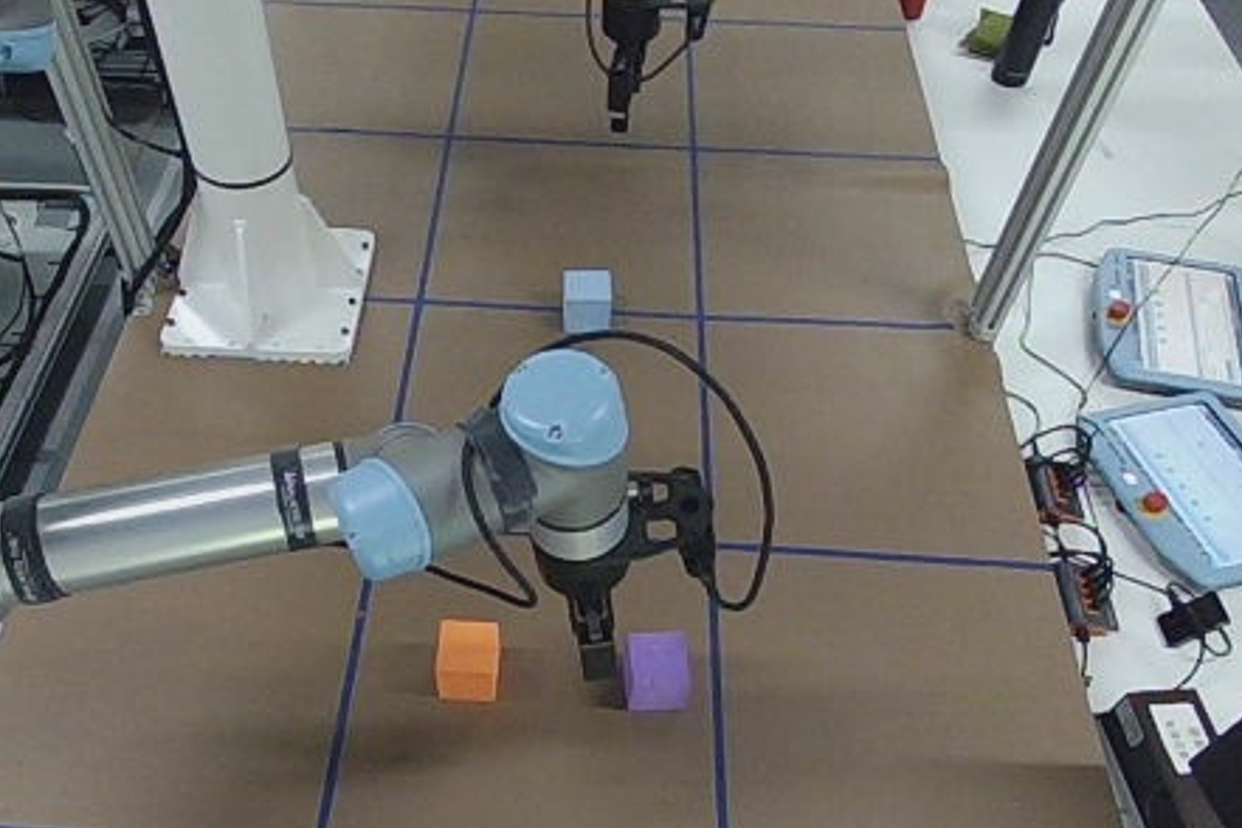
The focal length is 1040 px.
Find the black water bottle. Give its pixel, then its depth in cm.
(1035, 23), 191.2 cm
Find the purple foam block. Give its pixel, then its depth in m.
(657, 663), 1.072 m
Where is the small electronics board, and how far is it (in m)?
(1080, 559), 1.299 m
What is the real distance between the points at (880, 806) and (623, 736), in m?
0.265
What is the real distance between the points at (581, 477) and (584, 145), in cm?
122.0
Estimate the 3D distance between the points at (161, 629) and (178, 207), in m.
0.566
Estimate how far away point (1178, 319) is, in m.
1.577
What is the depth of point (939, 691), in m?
1.121
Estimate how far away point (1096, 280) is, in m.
1.634
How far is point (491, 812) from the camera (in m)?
1.044
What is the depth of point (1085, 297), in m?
1.616
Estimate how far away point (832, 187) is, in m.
1.633
